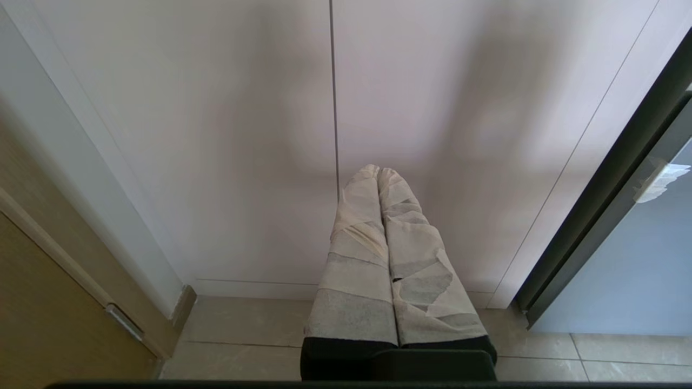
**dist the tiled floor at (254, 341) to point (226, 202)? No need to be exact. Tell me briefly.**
A string stretched from the tiled floor at (254, 341) to point (226, 202) would measure 18 inches.

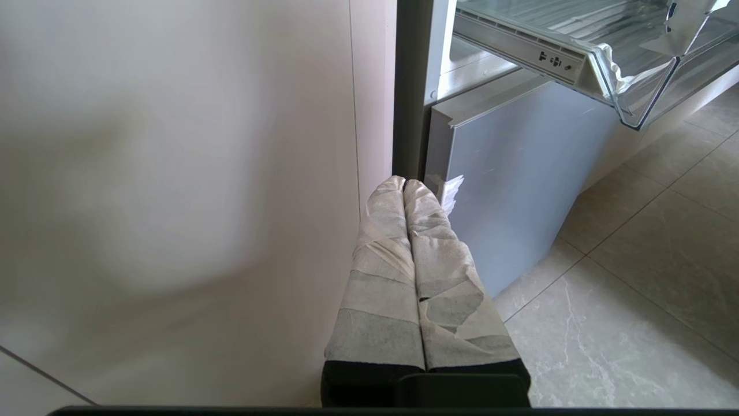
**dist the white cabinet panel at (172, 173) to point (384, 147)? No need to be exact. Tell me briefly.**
A string stretched from the white cabinet panel at (172, 173) to point (384, 147) would measure 11 inches.

